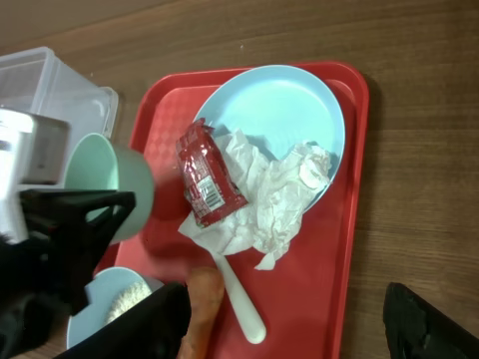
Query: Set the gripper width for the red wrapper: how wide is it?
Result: Approximately 4.6 centimetres.
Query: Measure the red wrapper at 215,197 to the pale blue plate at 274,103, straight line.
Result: Somewhere around 12.7 centimetres.
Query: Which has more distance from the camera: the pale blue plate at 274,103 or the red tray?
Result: That's the pale blue plate.
